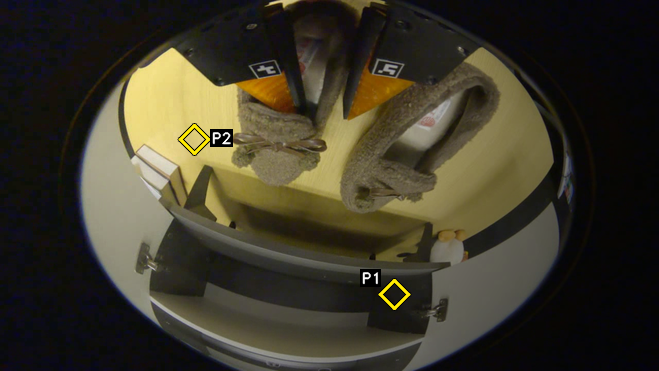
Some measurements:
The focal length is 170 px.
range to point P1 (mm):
284
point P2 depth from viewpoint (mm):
204
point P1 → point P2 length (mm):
559
